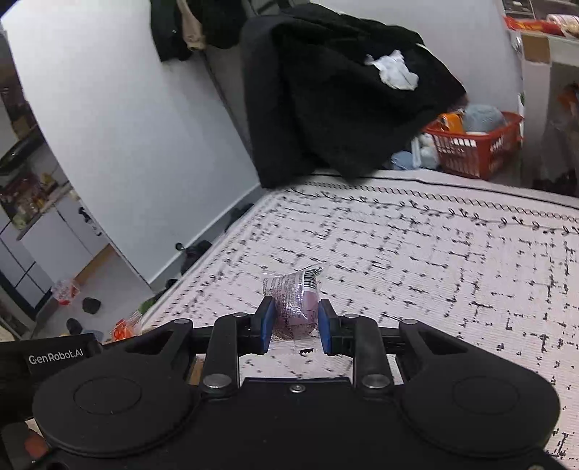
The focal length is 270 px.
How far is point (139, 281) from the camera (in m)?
1.408
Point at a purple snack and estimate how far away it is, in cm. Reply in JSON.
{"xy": [295, 302], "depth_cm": 13.4}
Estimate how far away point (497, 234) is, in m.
0.251
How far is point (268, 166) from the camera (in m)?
0.504
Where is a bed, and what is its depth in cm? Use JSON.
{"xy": [434, 253], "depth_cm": 27.8}
